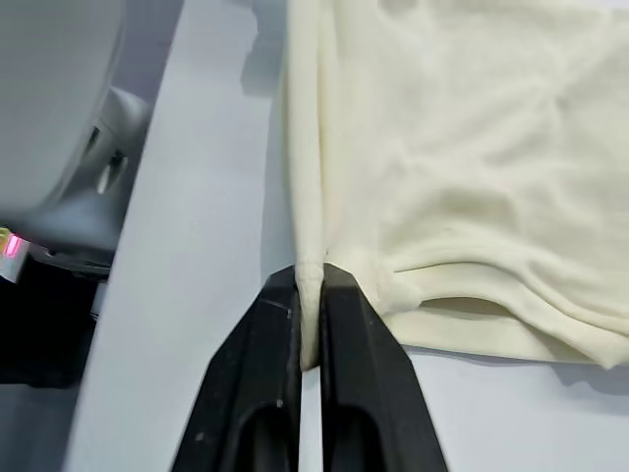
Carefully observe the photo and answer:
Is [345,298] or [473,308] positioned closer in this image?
[345,298]

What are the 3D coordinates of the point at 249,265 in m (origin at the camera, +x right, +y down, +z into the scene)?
(-0.032, 0.007, 0.147)

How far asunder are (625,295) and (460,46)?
0.160m

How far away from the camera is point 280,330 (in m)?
0.064

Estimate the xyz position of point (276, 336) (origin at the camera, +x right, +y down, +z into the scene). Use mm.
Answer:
(-8, 18, 63)

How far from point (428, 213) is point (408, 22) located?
0.122m

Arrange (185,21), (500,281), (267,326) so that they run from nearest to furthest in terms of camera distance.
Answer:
(267,326) → (500,281) → (185,21)

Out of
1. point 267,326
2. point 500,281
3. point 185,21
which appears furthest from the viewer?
point 185,21

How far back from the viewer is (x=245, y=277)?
146mm

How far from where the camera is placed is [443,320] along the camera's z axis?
13.6 centimetres

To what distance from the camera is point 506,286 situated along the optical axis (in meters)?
0.135

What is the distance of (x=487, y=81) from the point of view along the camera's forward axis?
0.170 metres

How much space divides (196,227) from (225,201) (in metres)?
0.020

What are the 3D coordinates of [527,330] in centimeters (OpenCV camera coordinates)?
(9.9, 3.7, 13.9)

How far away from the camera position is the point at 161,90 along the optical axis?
17.5 centimetres

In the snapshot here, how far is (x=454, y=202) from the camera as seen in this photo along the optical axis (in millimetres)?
142

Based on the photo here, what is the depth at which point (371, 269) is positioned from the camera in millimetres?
127

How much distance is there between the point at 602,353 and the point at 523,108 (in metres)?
0.130

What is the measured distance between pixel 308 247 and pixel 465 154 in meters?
0.116

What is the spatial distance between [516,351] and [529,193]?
0.078m

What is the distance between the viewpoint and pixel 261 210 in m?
0.154

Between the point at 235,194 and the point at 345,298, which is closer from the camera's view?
the point at 345,298

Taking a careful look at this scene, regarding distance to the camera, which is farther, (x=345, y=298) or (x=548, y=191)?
(x=548, y=191)
